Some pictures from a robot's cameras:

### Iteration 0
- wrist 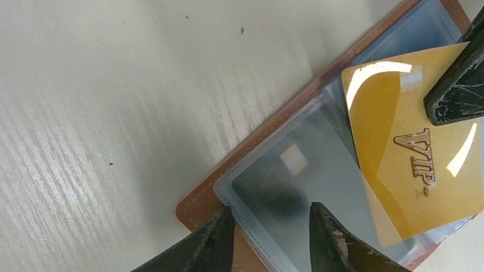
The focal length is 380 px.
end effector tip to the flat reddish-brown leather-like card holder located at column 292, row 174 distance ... 2.0 cm

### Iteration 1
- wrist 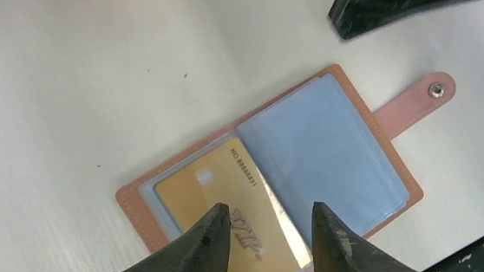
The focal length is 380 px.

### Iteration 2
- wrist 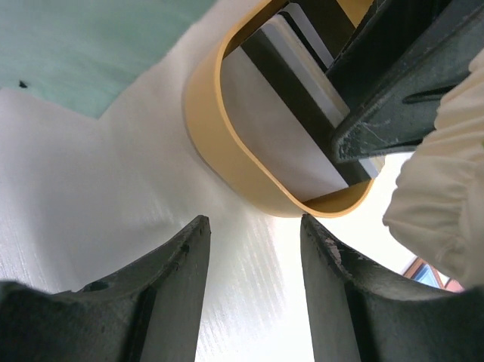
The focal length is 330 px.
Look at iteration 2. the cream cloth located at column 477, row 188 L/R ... right
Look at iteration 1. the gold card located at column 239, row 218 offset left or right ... 1.8 cm to the left
